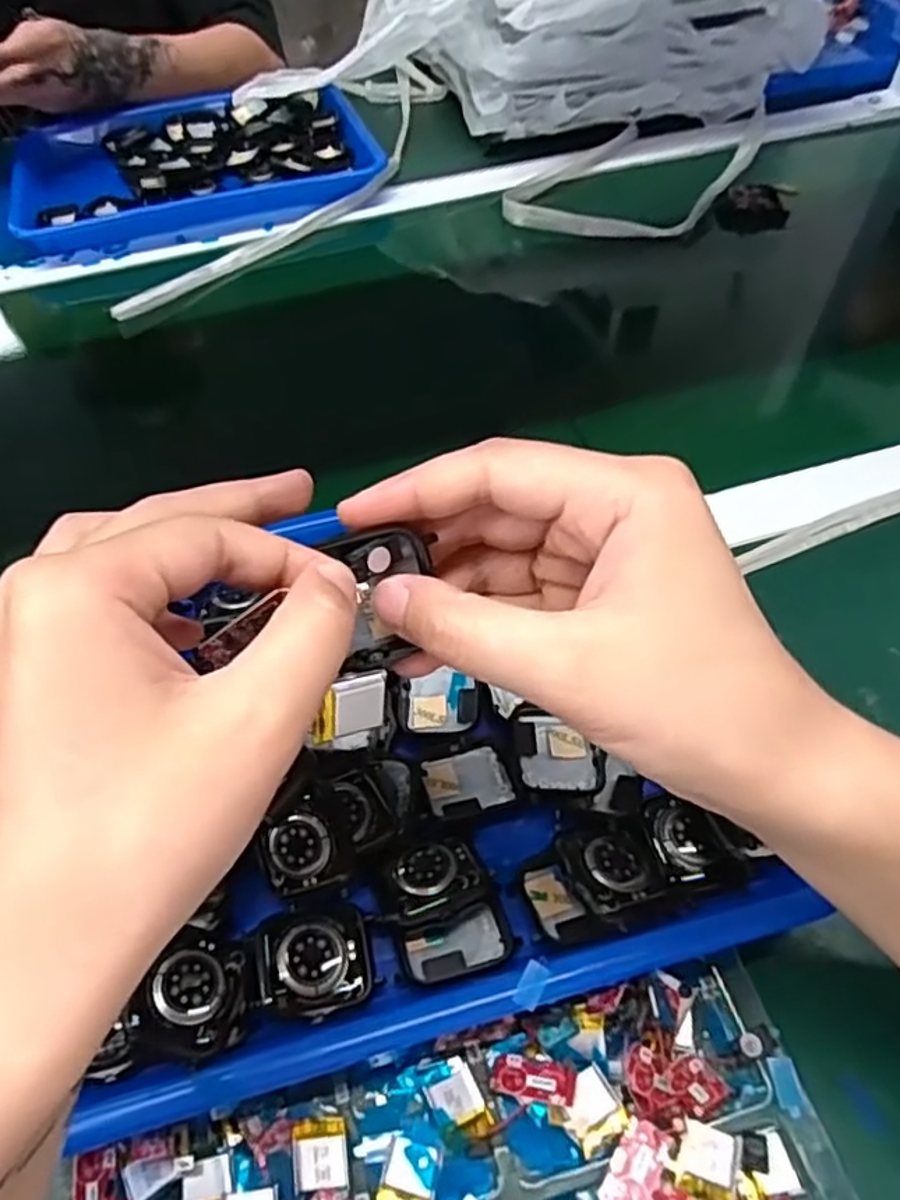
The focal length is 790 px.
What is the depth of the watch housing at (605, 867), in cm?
30.2
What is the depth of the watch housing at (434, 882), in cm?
30.5
